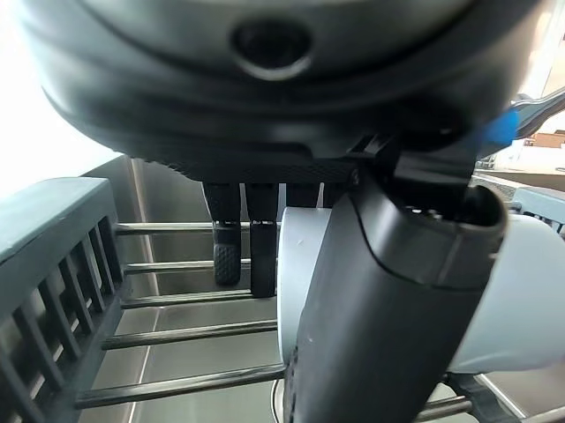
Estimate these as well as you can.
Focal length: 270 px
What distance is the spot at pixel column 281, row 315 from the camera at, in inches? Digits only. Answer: 3.9
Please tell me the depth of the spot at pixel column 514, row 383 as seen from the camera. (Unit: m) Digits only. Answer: 0.123
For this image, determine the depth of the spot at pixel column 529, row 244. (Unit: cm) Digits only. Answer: 9.9
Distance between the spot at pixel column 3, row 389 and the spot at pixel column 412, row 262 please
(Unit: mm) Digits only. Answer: 130
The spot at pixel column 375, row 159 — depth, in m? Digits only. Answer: 0.074
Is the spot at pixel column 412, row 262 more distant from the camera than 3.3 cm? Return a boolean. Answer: true
